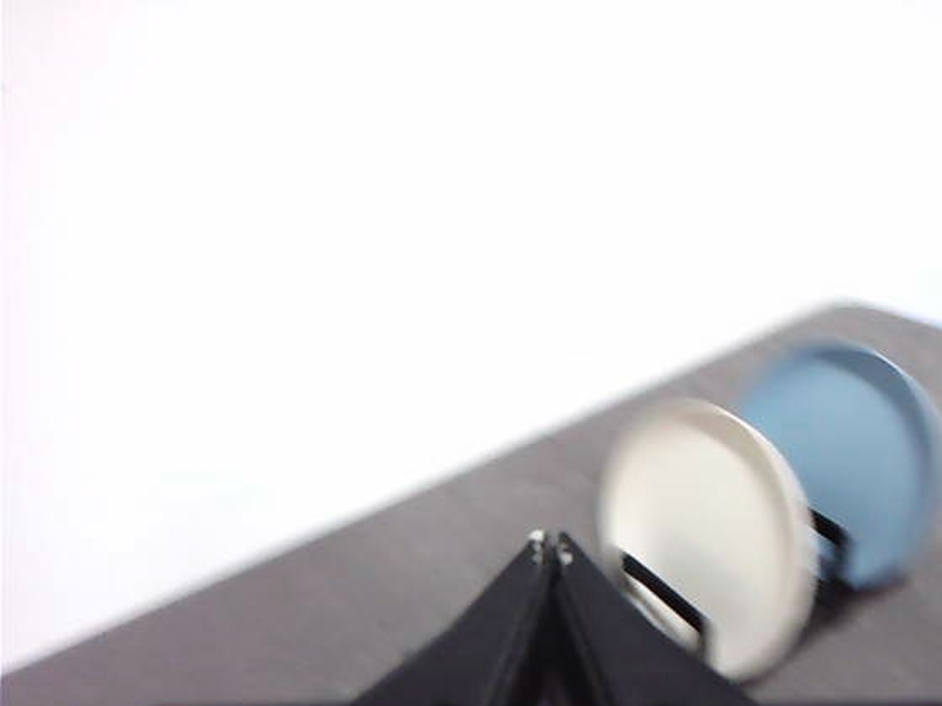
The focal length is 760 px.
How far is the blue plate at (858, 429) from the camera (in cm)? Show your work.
Physical size ~ 19.2 cm
Opposite edges: (800, 349), (921, 545)
Size in the image = sqrt((921 - 800)**2 + (545 - 349)**2) = 230 px
Distance from the camera = focal length * physical size / size in the image = 760 * 19.2 / 230 = 63.4 cm
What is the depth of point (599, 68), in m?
0.809
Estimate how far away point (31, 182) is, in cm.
59.5
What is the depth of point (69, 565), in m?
0.712
